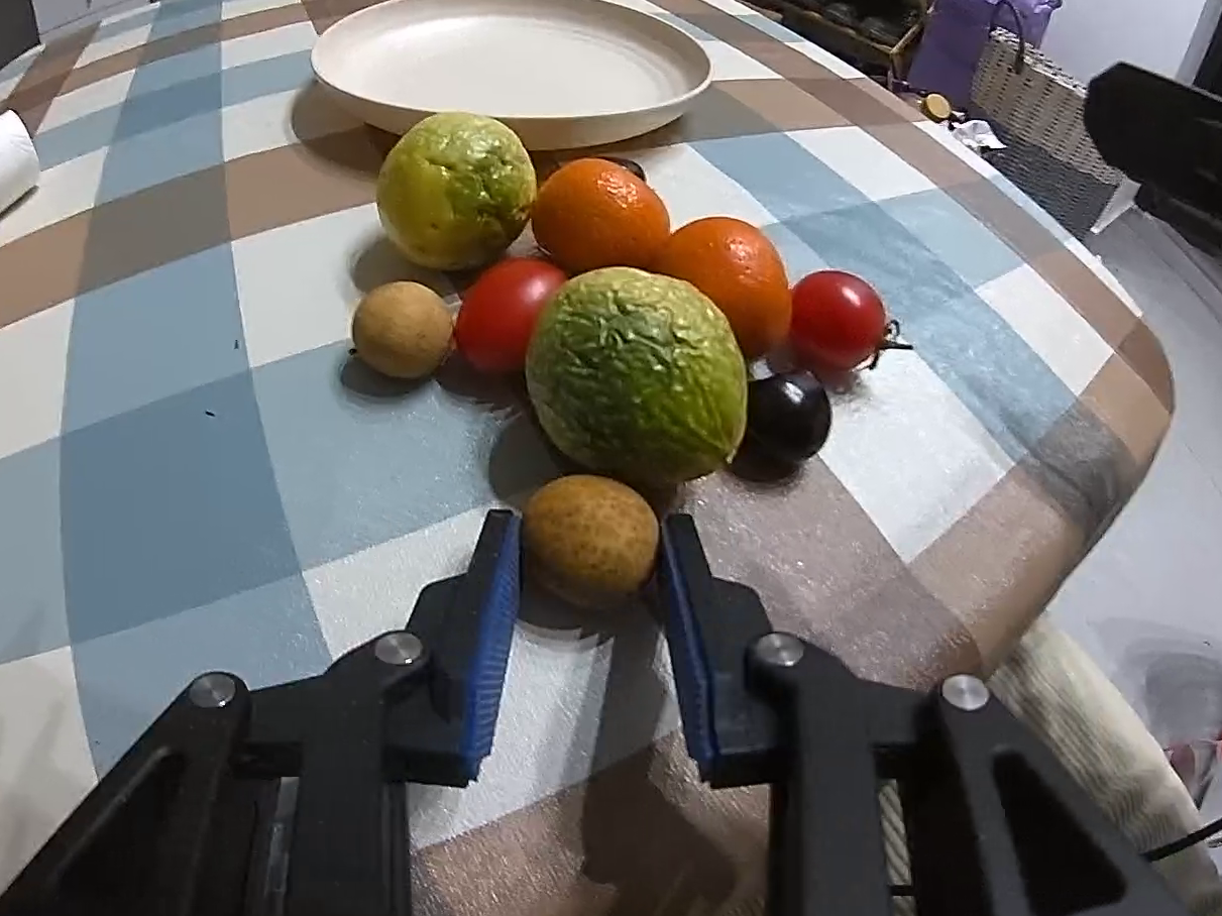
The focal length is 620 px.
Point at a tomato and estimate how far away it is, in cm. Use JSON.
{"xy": [502, 307], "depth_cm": 15.2}
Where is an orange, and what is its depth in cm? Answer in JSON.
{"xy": [596, 216], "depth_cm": 16.5}
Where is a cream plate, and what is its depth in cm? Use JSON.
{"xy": [574, 70], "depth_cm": 30.6}
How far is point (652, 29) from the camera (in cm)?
32.2
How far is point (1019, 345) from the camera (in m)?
0.211
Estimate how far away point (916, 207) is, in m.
0.270
